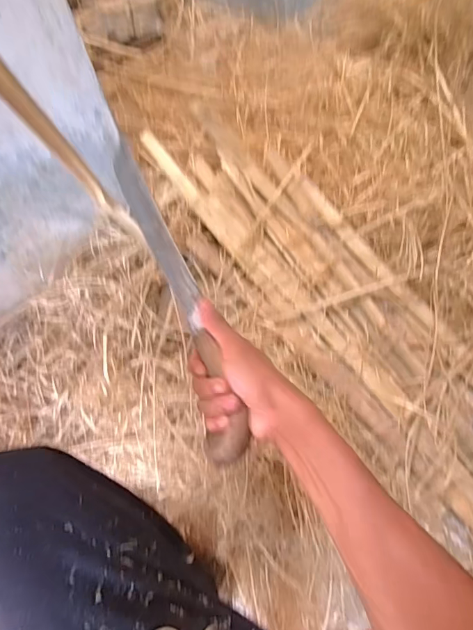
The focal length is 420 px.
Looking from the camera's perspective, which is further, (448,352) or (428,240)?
(428,240)

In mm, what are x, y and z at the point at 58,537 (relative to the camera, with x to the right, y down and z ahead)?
(-136, 172, 323)

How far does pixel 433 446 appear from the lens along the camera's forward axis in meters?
0.64

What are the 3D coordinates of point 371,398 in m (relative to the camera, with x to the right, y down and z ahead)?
(0.231, 0.145, 0.714)

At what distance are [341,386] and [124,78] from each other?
113.7 centimetres

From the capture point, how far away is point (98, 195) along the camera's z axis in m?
0.39

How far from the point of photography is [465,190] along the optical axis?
81.9cm

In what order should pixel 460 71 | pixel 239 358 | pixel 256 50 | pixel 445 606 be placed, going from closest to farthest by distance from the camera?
1. pixel 445 606
2. pixel 239 358
3. pixel 460 71
4. pixel 256 50

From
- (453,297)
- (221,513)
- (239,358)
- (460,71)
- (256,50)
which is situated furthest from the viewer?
(256,50)

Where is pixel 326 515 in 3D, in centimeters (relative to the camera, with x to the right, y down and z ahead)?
(7.1, 15.7, 32.3)

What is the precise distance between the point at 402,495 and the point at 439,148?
65.5cm

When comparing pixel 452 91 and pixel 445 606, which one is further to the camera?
pixel 452 91

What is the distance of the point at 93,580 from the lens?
0.32m

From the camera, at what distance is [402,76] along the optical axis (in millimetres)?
877

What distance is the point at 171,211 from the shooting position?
87.2 cm

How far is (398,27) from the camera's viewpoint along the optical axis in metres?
0.85

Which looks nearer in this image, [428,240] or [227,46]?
[428,240]

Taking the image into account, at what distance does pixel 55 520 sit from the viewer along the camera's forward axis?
32.6cm

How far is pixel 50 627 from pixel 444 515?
2.015 ft

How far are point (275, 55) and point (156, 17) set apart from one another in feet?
1.72

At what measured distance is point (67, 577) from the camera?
31.6cm

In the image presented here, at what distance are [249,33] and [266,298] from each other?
89.5cm

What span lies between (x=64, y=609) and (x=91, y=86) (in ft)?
2.33
